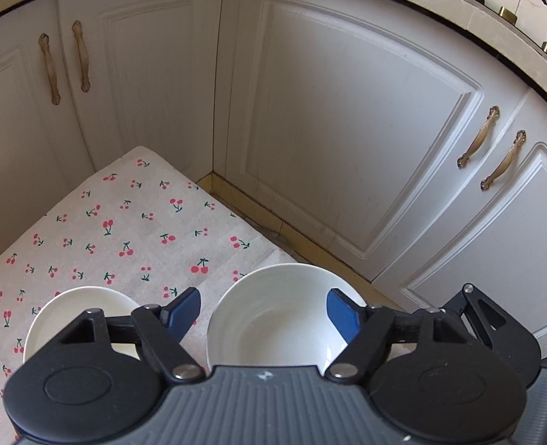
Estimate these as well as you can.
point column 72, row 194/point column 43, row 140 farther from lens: point column 43, row 140
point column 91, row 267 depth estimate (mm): 202
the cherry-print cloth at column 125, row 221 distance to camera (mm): 235
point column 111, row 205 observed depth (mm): 241
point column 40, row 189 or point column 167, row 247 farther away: point column 40, row 189
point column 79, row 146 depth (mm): 428
